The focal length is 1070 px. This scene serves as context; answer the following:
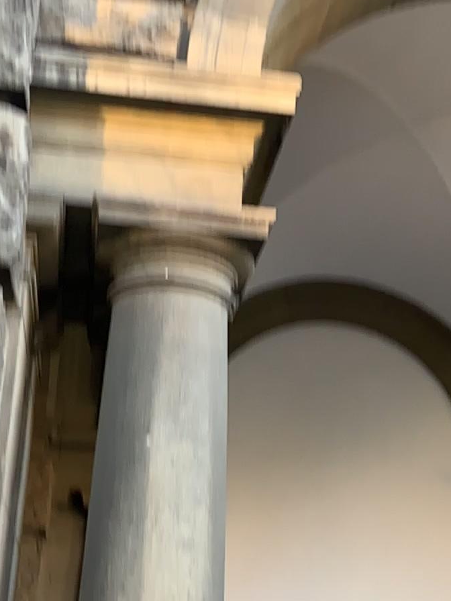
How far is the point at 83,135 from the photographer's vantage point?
310 cm

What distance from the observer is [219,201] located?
3.13m

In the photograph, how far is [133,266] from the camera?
9.90ft

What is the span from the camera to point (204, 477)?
2.80 m

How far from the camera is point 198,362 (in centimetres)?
294

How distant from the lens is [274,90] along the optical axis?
3.15 metres

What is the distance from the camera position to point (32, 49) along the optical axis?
9.71ft

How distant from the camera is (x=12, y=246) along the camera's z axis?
9.07 feet

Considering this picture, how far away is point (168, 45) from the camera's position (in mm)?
3199
